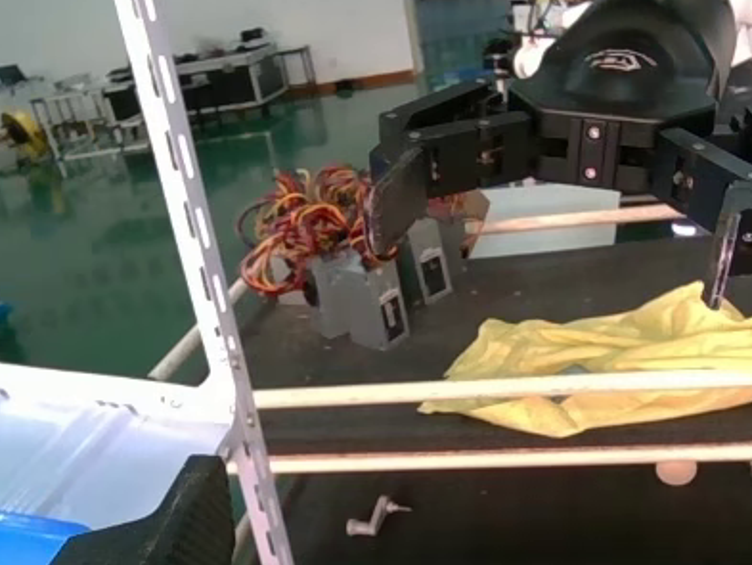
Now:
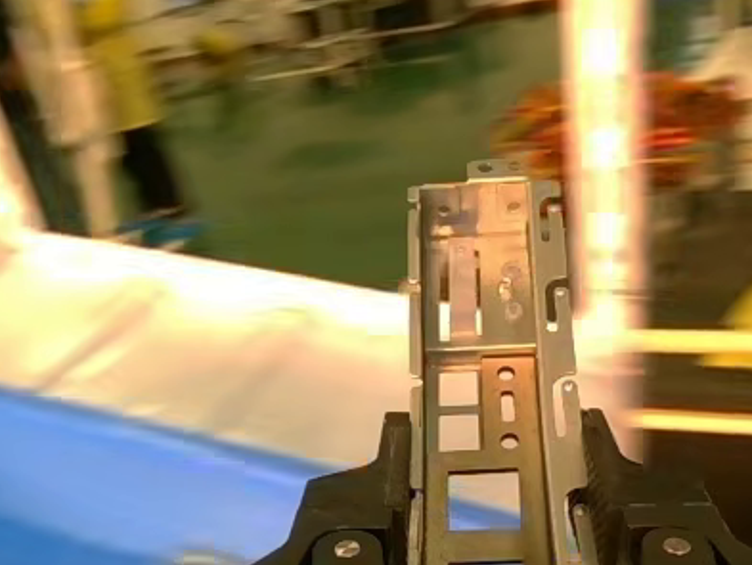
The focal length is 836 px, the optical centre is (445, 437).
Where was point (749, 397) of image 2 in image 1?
[454, 436]
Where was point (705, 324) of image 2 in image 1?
[416, 376]
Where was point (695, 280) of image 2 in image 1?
[414, 339]
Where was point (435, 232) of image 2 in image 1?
moved
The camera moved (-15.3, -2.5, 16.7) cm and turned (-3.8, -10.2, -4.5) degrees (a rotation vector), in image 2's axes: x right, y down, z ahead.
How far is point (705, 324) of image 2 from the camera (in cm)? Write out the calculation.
Match in image 1: (416, 376)
Lens distortion: small
Without the rotation = (416, 376) rotated by (3.8, 10.2, 4.5) degrees = (573, 323)
Parallax in x = 573 − 705 = -132 px
Pixels from centre = 573 − 445 = 128 px
Depth = (focal length × move right − pixels from centre × move ahead) ÷ parallax = (836 × (-15.3) − 128 × 16.7) ÷ (-132) = (-12790.8 − 2137.6) ÷ (-132) = -14928.4 ÷ (-132) = 113.1 cm
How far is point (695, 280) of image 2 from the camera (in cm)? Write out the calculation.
Match in image 1: (414, 339)
Lens distortion: small
Without the rotation = (414, 339) rotated by (3.8, 10.2, 4.5) degrees = (574, 285)
Parallax in x = 574 − 695 = -121 px
Pixels from centre = 574 − 445 = 129 px
Depth = (focal length × move right − pixels from centre × move ahead) ÷ parallax = (836 × (-15.3) − 129 × 16.7) ÷ (-121) = (-12790.8 − 2154.3) ÷ (-121) = -14945.1 ÷ (-121) = 123.5 cm
